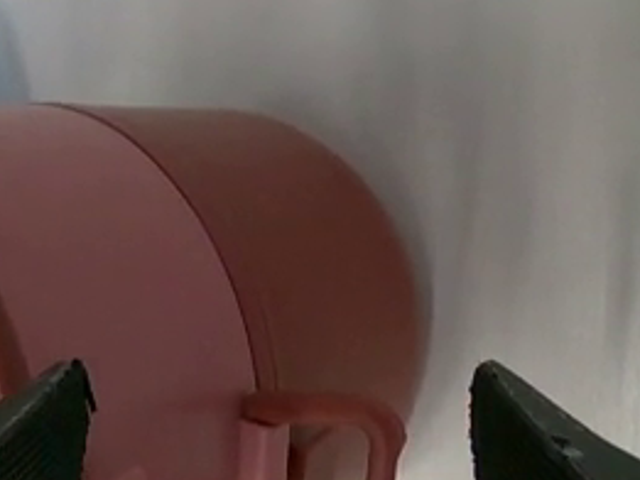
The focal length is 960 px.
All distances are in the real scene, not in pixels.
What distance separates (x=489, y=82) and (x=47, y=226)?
14.8cm

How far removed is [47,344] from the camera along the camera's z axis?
17.1 cm

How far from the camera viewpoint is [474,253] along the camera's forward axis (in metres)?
0.291

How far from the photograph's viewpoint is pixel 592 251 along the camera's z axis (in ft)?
0.888

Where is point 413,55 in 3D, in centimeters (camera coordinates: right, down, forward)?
(2.8, -5.6, 29.5)

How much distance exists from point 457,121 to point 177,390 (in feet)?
0.447

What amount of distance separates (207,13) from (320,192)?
10.1 centimetres

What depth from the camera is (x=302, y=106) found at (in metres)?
0.319

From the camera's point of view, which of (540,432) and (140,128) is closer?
(540,432)

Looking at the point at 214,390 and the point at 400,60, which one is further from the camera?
the point at 400,60

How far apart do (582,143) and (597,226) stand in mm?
24

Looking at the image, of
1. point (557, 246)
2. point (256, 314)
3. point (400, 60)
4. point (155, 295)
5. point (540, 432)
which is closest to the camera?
point (540, 432)

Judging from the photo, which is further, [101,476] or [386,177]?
[386,177]

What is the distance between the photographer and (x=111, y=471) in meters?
0.175

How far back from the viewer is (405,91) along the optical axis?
0.298 metres

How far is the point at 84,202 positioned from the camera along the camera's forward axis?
0.197m

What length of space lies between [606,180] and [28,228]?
160mm

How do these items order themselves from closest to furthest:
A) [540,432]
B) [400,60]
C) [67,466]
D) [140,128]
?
[540,432]
[67,466]
[140,128]
[400,60]

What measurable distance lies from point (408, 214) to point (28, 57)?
185 millimetres

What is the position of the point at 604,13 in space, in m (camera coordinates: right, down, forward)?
(0.077, -0.062, 0.262)

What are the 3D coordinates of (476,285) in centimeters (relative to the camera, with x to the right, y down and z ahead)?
(4.7, 1.4, 29.1)

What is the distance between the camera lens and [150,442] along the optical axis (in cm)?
18.5

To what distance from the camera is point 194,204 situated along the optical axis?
220 mm
